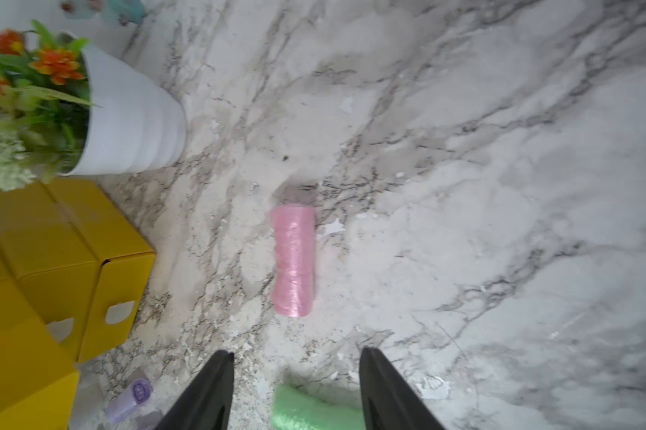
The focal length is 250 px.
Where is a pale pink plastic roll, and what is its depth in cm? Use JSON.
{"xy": [292, 217], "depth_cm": 23.4}
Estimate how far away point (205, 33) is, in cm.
30.8
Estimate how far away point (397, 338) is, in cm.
22.8
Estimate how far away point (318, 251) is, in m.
0.259
